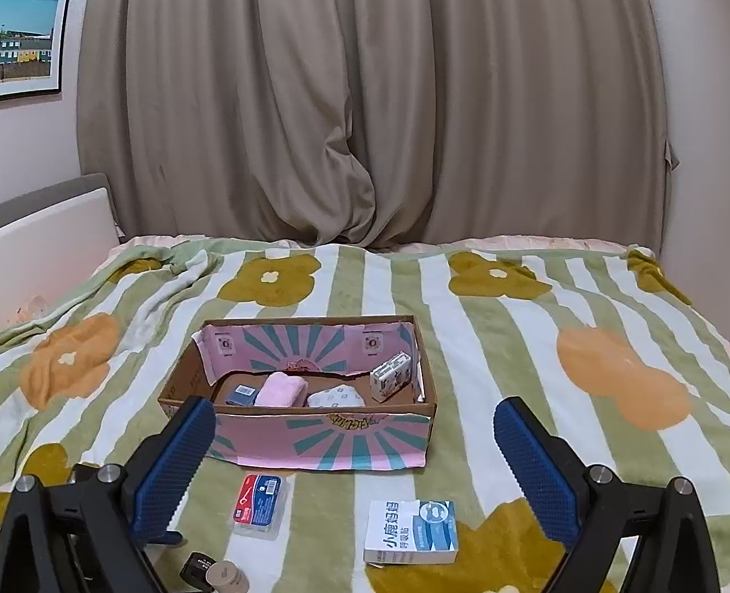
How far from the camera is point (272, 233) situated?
1156 millimetres

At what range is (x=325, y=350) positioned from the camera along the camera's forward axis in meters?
0.490

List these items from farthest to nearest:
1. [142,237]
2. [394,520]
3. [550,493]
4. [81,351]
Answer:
[142,237] → [81,351] → [394,520] → [550,493]

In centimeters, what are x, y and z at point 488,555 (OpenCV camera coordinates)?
(11.9, 24.0, 23.8)

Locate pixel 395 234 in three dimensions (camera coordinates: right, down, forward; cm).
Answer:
(9.6, -19.5, 107.1)

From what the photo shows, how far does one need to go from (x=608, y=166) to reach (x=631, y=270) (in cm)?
40.1

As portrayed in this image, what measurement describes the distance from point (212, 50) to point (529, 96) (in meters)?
1.033

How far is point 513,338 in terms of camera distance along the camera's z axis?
52.4 cm

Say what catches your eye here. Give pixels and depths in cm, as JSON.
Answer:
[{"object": "white-and-blue carton", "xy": [411, 532], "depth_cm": 26.1}, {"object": "pink cardboard box", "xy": [318, 439], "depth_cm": 34.9}]

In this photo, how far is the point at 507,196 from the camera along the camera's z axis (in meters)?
1.024

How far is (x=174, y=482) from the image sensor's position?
0.244 feet

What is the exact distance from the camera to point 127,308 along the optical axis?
643 mm

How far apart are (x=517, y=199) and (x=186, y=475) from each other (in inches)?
45.04

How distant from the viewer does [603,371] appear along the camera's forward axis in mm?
415

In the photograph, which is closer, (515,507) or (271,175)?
(515,507)

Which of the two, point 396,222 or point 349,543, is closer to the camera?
point 349,543

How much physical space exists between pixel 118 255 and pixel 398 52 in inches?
38.47

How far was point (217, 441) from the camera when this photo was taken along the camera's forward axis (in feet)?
1.180
